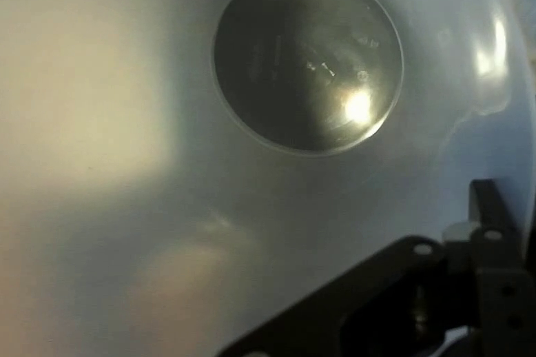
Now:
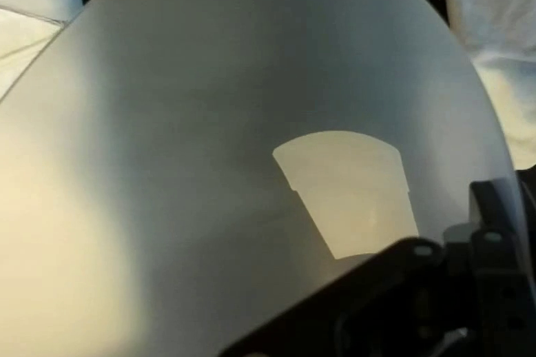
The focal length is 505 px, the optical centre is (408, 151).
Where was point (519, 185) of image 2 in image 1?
on the gripper
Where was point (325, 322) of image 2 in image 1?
on the gripper
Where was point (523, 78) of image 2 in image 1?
out of view
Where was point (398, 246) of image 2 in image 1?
on the gripper
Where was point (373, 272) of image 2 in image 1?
on the gripper
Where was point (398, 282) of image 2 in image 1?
on the gripper
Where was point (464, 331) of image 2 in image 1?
on the gripper
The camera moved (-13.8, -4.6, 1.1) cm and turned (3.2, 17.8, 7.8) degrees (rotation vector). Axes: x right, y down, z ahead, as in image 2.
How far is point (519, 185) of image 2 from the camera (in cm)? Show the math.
Same point in image 1: it moves with the camera, so can't triangulate
Depth by eye: about 15.9 cm
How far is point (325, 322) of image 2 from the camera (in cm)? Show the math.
Same point in image 1: it moves with the camera, so can't triangulate
Depth by eye: about 9.5 cm
